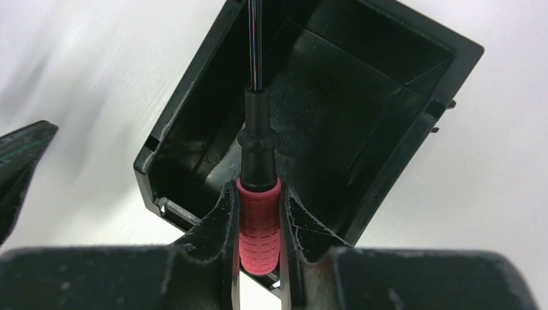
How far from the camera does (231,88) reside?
0.681 feet

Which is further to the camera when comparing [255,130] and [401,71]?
[401,71]

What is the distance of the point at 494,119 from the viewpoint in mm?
218

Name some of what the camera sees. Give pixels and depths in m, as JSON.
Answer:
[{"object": "screwdriver", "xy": [258, 218], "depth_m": 0.132}]

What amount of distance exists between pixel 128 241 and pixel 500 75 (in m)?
0.31

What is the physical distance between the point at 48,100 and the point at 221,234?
25.2 centimetres

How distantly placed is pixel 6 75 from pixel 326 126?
0.27 m

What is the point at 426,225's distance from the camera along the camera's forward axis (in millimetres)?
226

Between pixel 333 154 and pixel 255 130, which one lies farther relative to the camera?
pixel 333 154

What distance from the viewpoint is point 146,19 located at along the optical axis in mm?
242

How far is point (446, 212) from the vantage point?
8.82 inches

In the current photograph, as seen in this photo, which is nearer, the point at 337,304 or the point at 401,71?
the point at 337,304

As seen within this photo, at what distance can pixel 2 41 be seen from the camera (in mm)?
256

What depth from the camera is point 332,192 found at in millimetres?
230

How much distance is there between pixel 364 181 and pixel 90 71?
23.0 centimetres

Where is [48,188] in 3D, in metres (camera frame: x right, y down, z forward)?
(-0.192, 0.029, 0.257)

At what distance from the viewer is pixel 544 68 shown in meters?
0.21

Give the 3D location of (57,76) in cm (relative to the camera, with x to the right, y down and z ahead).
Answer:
(-18.1, -6.5, 25.2)
